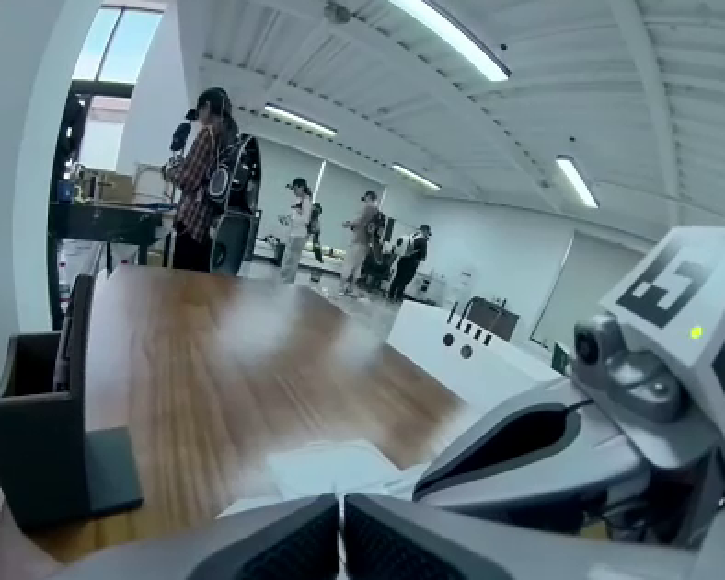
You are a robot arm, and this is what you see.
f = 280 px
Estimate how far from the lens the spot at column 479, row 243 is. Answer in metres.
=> 5.35
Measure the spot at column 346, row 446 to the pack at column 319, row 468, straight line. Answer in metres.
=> 0.05
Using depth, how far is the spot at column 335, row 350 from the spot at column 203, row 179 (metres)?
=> 1.34
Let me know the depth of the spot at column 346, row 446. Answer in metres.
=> 0.26
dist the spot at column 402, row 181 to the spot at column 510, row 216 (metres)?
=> 2.33
